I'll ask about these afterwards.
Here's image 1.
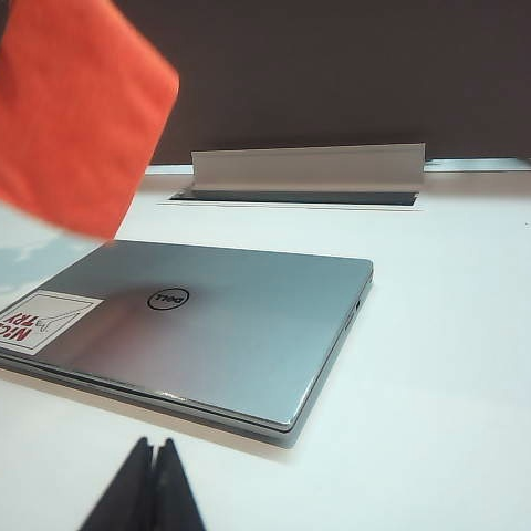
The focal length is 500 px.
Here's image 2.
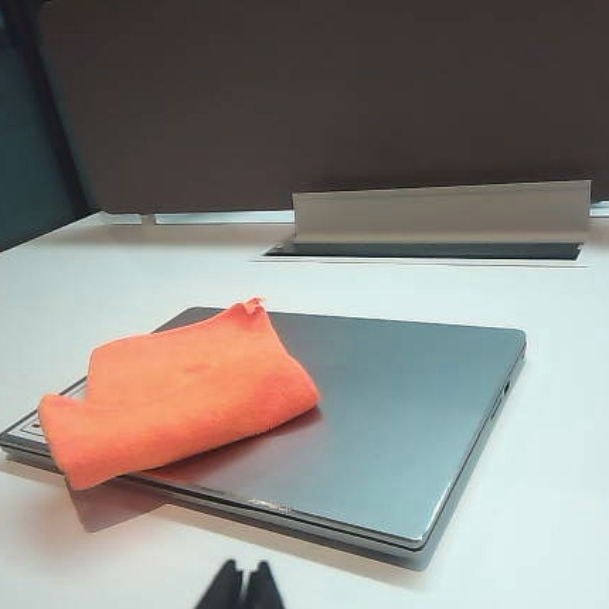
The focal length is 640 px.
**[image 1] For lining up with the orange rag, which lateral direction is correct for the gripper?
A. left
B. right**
A.

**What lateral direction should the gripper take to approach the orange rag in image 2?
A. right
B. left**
B.

